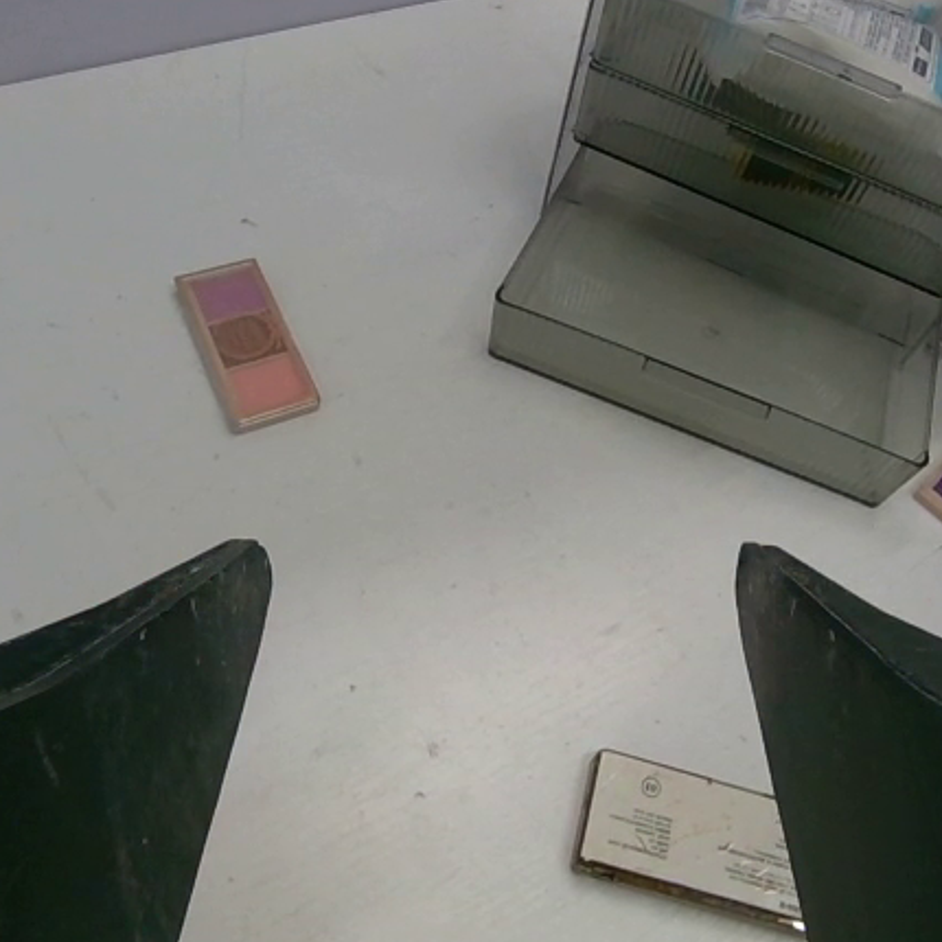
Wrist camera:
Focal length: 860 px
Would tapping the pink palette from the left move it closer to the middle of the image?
yes

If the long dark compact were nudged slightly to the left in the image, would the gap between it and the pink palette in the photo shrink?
yes

